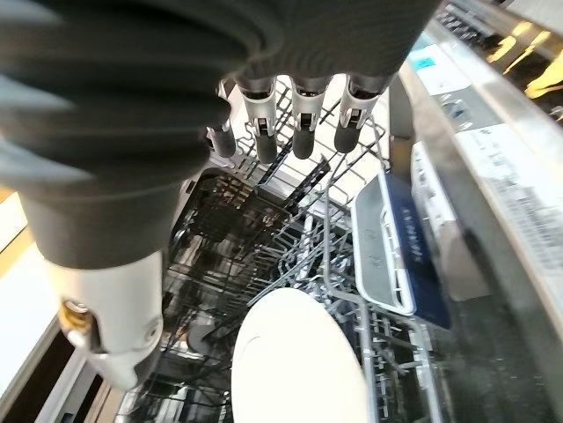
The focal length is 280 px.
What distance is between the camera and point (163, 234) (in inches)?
2.59

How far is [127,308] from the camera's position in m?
0.070

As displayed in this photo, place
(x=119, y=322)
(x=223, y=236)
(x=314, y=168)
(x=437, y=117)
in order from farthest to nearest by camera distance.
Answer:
(x=223, y=236) > (x=314, y=168) > (x=437, y=117) > (x=119, y=322)

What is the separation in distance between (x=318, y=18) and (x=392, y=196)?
239 mm

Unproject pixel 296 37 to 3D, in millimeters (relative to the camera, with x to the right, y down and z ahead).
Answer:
(7, -45, 68)

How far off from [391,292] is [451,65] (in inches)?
7.43

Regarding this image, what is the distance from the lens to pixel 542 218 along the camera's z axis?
11.1 centimetres

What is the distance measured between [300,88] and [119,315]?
11.7 centimetres

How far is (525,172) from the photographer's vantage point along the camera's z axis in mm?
129

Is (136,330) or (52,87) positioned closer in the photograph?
(52,87)

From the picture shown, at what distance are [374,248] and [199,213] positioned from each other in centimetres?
38.9

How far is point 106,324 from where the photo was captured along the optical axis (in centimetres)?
7.0

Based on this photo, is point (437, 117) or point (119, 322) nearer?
point (119, 322)

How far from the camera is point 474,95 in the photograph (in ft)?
0.588

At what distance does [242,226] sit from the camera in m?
0.607

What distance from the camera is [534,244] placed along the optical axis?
0.107 m

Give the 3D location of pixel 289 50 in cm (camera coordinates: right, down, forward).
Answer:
(0.5, -4.5, 7.2)
